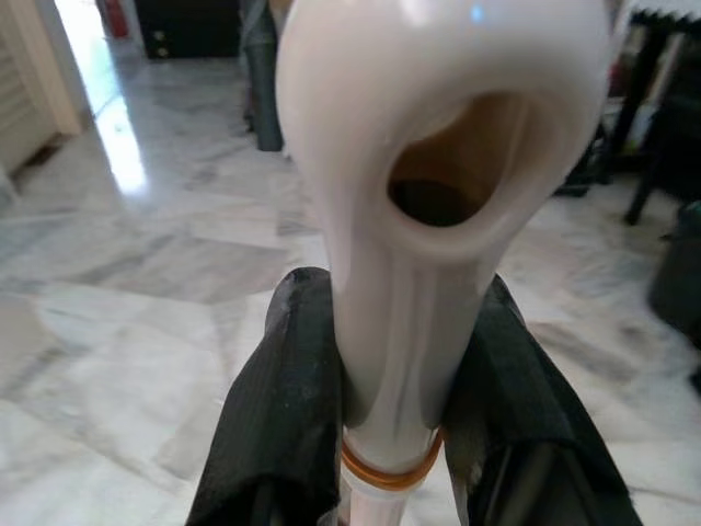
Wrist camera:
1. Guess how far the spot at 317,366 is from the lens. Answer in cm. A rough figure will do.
It's 6 centimeters away.
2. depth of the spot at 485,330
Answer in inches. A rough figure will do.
3 inches.
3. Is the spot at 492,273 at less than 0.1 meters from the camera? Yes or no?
Yes
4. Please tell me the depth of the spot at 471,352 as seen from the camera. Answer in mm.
The depth is 73 millimeters.
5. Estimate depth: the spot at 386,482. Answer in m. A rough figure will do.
0.09 meters.
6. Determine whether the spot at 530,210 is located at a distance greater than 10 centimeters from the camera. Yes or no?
No
